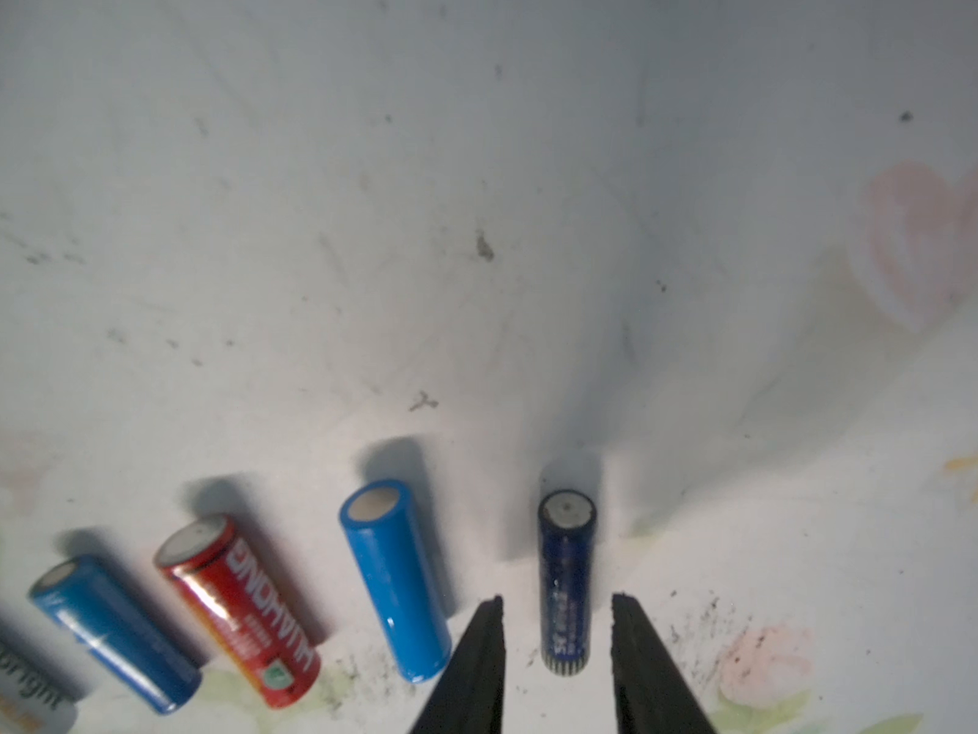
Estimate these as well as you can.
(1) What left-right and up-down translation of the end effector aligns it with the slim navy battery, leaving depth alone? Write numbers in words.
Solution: right by four millimetres, then up by seven millimetres
